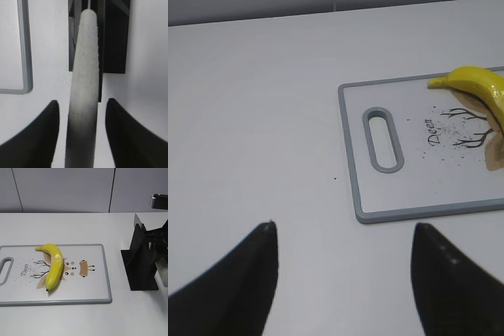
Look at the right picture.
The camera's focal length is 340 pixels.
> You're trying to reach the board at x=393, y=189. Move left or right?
Right
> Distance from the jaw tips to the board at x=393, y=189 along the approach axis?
25.3 centimetres
